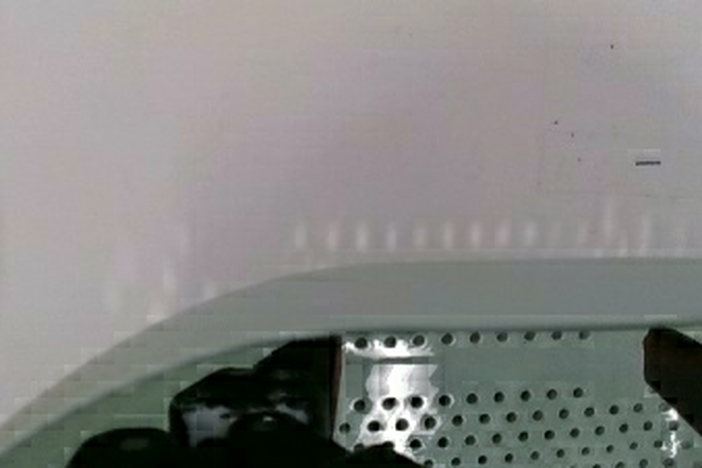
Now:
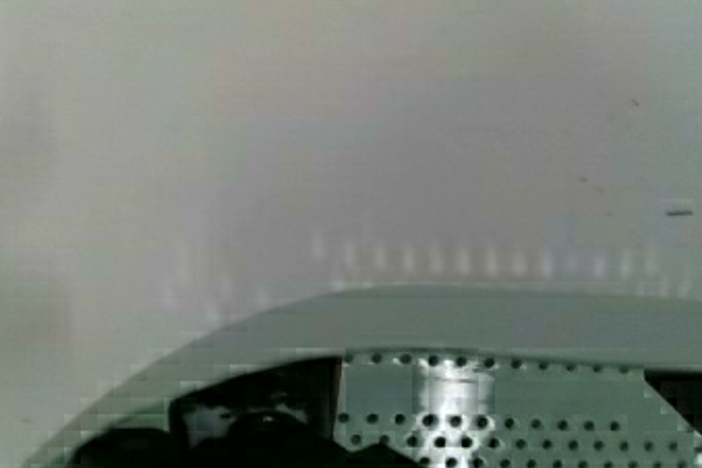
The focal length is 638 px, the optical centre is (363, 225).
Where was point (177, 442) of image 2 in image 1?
on the gripper
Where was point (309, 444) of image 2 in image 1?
on the gripper
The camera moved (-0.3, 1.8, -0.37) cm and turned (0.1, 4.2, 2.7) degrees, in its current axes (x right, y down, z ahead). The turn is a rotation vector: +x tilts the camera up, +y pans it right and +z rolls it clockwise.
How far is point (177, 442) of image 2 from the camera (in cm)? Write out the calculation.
In image 1: it moves with the camera, so can't triangulate
Depth by eye: about 9.8 cm
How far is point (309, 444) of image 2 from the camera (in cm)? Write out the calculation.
In image 1: it moves with the camera, so can't triangulate
Depth by eye: about 9.8 cm
